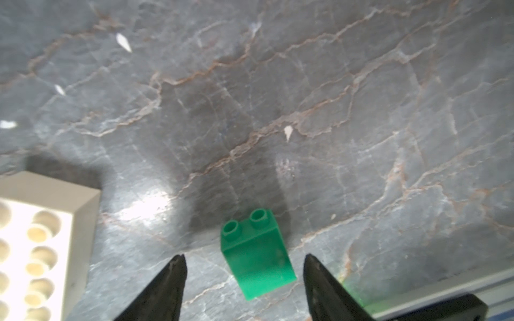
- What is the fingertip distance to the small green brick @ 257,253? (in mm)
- 7 mm.
